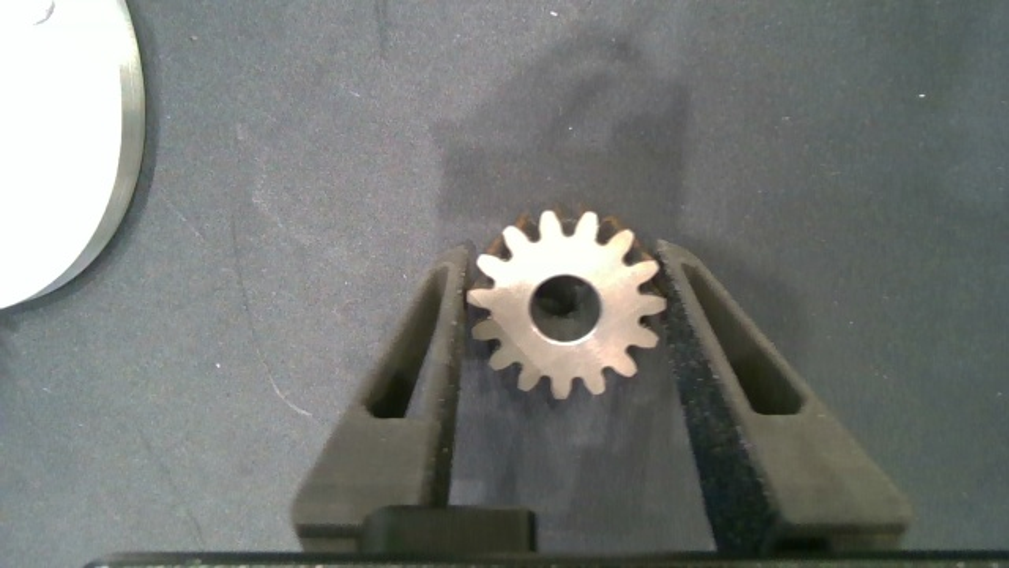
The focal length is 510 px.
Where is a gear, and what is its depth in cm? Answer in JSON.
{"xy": [565, 305], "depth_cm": 12.5}
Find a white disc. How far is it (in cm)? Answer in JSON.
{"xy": [71, 103], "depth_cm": 12.6}
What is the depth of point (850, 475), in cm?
6.6
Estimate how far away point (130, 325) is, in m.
0.149
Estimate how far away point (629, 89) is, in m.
0.119
